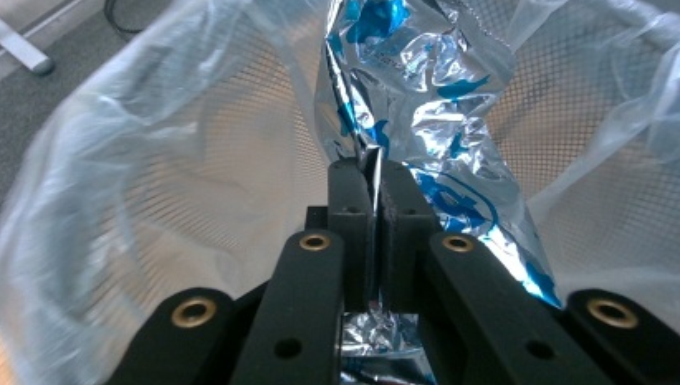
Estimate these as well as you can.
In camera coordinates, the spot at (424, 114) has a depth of one hundred twenty-seven millimetres.
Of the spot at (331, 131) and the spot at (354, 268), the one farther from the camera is the spot at (331, 131).
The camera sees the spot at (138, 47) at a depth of one hundred thirty millimetres.
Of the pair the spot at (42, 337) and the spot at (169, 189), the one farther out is the spot at (169, 189).
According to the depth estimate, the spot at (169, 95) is one hundred thirty-seven millimetres from the camera.
